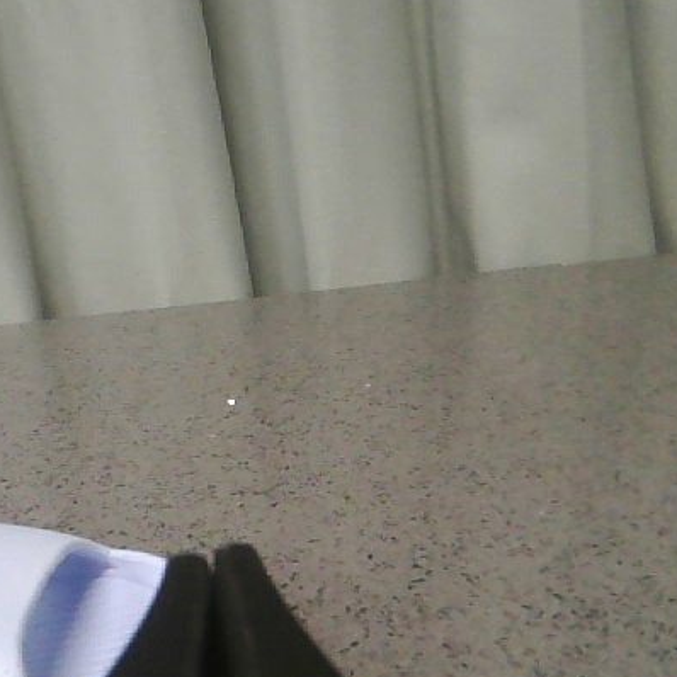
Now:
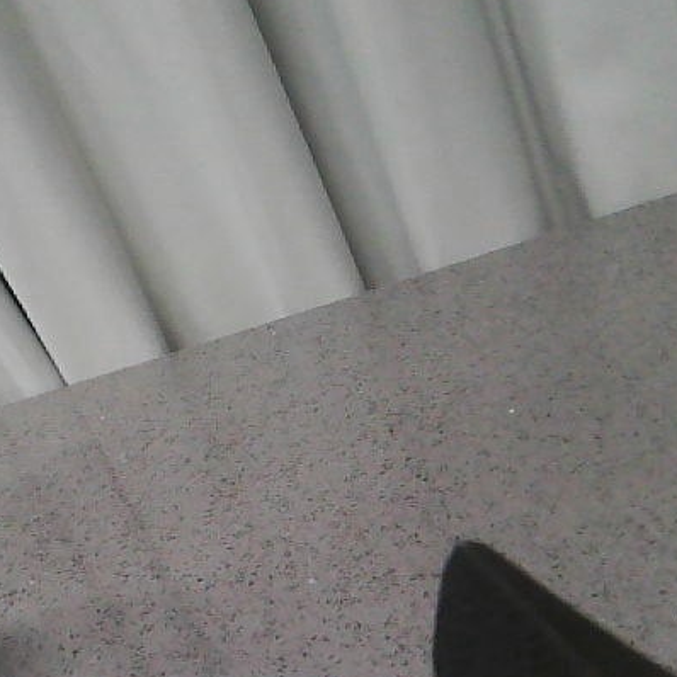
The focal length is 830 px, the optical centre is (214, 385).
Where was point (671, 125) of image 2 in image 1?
[561, 196]
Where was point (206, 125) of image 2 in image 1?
[130, 88]
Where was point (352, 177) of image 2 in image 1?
[262, 182]
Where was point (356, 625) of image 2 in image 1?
[159, 527]
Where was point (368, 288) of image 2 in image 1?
[256, 295]
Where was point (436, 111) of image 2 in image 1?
[351, 130]
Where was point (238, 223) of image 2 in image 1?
[142, 199]
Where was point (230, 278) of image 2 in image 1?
[122, 257]
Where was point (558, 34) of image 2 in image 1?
[474, 86]
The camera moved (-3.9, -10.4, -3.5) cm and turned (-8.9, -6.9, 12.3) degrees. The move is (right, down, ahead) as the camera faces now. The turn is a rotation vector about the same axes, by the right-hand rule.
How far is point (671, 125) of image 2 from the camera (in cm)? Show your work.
In image 1: (561, 196)
Lens distortion: small
Without the rotation = (561, 196) rotated by (8.9, 6.9, -12.3) degrees = (639, -53)
Parallax in y = -53 - 125 = -178 px
Pixels from centre = -53 - 385 = -438 px
Depth = (focal length * move down - pixels from centre * move ahead) / parallax = (830 * (-10.4) - (-438) * (-3.5)) / (-178) = (-8632 - 1533) / (-178) = -10165 / (-178) = 57.1 cm
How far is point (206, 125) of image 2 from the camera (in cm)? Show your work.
In image 1: (130, 88)
Lens distortion: small
Without the rotation = (130, 88) rotated by (8.9, 6.9, -12.3) degrees = (148, -46)
Parallax in y = -46 - 125 = -171 px
Pixels from centre = -46 - 385 = -431 px
Depth = (focal length * move down - pixels from centre * move ahead) / parallax = (830 * (-10.4) - (-431) * (-3.5)) / (-171) = (-8632 - 1508.5) / (-171) = -10140.5 / (-171) = 59.3 cm
